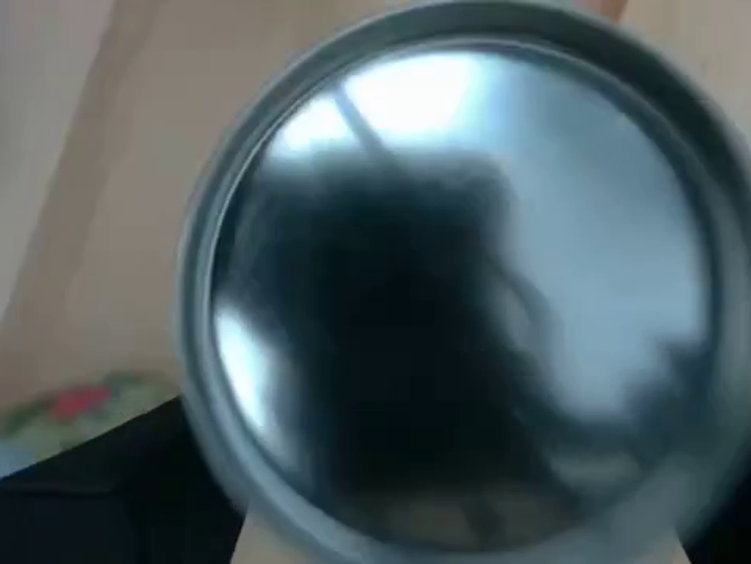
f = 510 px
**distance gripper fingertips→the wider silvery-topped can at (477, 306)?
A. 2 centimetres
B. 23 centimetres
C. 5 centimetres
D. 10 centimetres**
C

